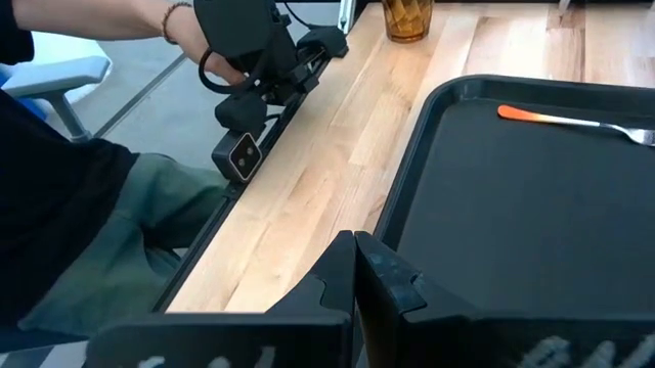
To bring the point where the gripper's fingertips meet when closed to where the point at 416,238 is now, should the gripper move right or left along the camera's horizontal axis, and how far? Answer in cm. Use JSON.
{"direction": "right", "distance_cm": 7.7}

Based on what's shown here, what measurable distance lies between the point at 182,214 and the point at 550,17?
707 millimetres

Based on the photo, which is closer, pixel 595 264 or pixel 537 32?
pixel 595 264

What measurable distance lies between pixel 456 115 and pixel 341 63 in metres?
0.205

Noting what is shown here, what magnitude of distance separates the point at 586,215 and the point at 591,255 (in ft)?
0.133

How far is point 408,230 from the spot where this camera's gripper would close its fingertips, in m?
0.225

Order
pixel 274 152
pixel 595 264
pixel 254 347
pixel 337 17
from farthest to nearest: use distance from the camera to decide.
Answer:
1. pixel 337 17
2. pixel 274 152
3. pixel 595 264
4. pixel 254 347

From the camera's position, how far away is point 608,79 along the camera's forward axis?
15.34 inches

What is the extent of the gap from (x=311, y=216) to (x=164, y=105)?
1971mm

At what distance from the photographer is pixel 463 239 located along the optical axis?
0.304m

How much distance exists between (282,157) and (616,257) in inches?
13.38

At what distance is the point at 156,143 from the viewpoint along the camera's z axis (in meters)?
1.788

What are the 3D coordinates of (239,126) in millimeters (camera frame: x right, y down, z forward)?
(-94, -67, 371)

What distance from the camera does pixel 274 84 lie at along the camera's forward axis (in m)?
0.397

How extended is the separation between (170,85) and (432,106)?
2150mm

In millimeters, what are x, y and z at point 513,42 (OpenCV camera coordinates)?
(268, -204, 466)

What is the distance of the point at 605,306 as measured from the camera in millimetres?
250

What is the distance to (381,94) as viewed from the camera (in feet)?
1.485

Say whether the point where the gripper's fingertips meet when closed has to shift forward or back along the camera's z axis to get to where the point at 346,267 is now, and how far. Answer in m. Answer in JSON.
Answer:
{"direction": "back", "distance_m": 0.031}

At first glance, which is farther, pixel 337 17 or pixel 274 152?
pixel 337 17

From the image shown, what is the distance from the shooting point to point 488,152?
0.357 meters

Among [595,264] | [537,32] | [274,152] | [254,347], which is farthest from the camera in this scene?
[537,32]

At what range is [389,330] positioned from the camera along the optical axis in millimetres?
66

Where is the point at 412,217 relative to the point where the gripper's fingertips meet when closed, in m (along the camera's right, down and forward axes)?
(0.077, 0.012, 0.219)

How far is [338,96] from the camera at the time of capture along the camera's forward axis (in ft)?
1.533

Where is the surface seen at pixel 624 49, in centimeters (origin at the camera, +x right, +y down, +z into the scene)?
(38.0, -17.3, 41.4)

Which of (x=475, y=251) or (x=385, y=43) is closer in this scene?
(x=475, y=251)
